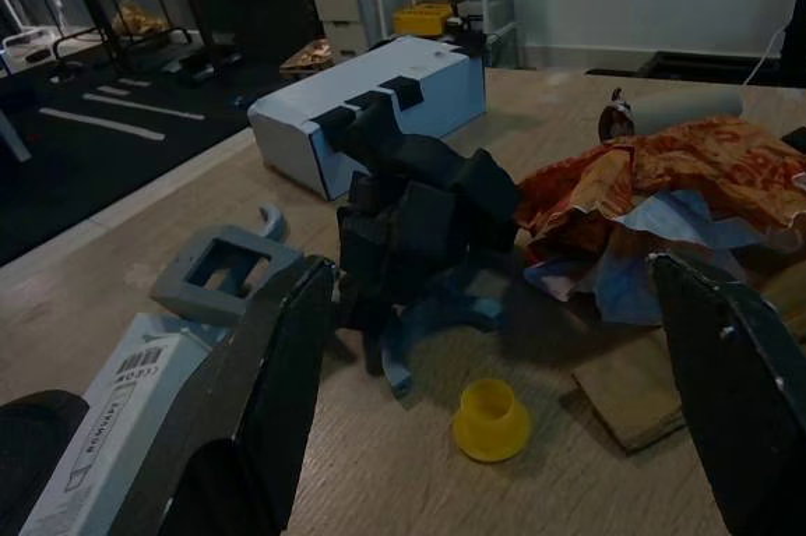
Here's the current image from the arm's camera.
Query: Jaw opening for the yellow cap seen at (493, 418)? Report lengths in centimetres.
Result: A grasp on the yellow cap seen at (493, 418) requires a jaw opening of about 3.2 centimetres.
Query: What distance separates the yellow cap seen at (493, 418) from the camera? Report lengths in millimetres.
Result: Measured from the camera, the yellow cap seen at (493, 418) is 232 millimetres away.
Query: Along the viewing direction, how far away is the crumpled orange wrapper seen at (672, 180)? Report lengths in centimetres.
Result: Along the camera's viewing axis, the crumpled orange wrapper seen at (672, 180) is 25.1 centimetres out.
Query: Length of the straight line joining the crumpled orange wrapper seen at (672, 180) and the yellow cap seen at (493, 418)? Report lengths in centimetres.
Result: Measured point to point, the crumpled orange wrapper seen at (672, 180) and the yellow cap seen at (493, 418) are 12.7 centimetres apart.
